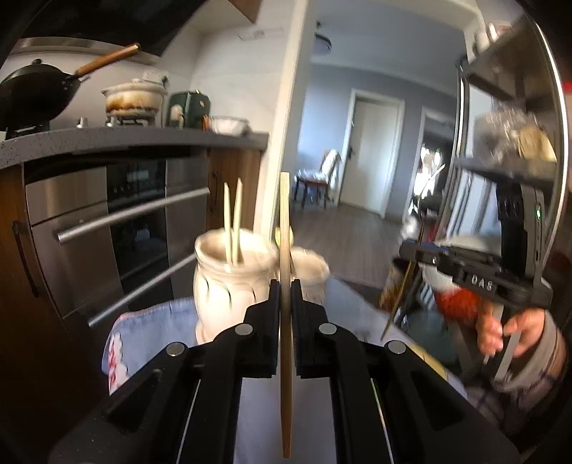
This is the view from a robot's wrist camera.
what depth is pixel (410,192) at
Tell me briefly.
About 3.23 m from the camera.
From where the camera stands, is pixel (314,104) or pixel (174,317) closer? Tell me briefly.
Pretty sure it's pixel (174,317).
Tell me the distance from the camera to pixel (398,201). Tell me briefly.
Depth: 3.35 m.
Please compare pixel (311,111) and pixel (246,409) and say which is nearer to the camera. Tell me briefly.
Pixel (246,409) is closest.
What distance is there between pixel (174,317) and pixel (222,123)? Tell me briefly.
About 0.89 m, straight-line.
Let me know the depth of pixel (222,123). Tell me briefly.
0.90 m.
need distance pixel (398,201) to pixel (311,111)
Tell me briefly.
I'd say 2.13 m.
